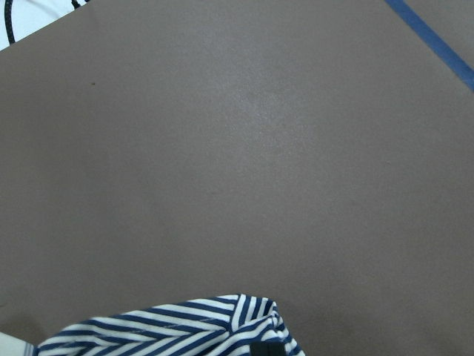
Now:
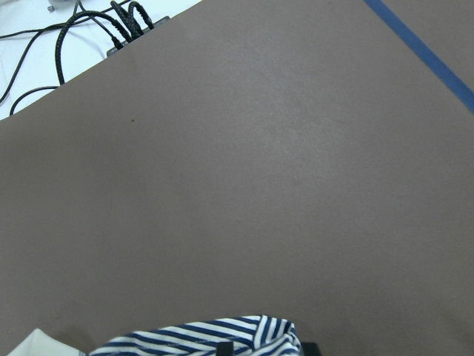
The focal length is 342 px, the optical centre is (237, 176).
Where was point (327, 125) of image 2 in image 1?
[309, 90]
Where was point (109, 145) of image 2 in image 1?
[65, 111]
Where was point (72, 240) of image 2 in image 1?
[19, 216]
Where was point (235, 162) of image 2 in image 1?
[208, 129]
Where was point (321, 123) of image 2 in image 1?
[303, 87]
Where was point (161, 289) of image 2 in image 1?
[124, 269]
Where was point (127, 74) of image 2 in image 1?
[88, 33]
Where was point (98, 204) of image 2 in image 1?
[51, 175]
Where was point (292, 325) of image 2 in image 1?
[274, 304]
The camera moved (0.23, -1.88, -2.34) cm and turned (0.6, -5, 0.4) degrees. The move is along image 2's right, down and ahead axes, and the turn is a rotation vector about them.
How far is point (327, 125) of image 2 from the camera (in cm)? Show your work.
Match in image 1: (309, 90)
Lens distortion: small
Corrected for the turn = (309, 90) rotated by (-0.6, 5, -0.4) degrees = (340, 91)
Disparity in y = 91 − 125 = -34 px
Pixels from centre = 91 − 176 = -85 px
Depth = (focal length × move down − pixels from centre × move ahead) ÷ disparity = (342 × (-1.88) − (-85) × (-2.34)) ÷ (-34) = (-642.96 − 198.9) ÷ (-34) = -841.86 ÷ (-34) = 24.8 cm
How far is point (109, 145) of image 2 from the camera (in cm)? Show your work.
Match in image 1: (65, 111)
Lens distortion: small
Corrected for the turn = (65, 111) rotated by (-0.6, 5, -0.4) degrees = (101, 118)
Disparity in y = 118 − 145 = -27 px
Pixels from centre = 118 − 176 = -58 px
Depth = (focal length × move down − pixels from centre × move ahead) ÷ disparity = (342 × (-1.88) − (-58) × (-2.34)) ÷ (-27) = (-642.96 − 135.72) ÷ (-27) = -778.68 ÷ (-27) = 28.8 cm
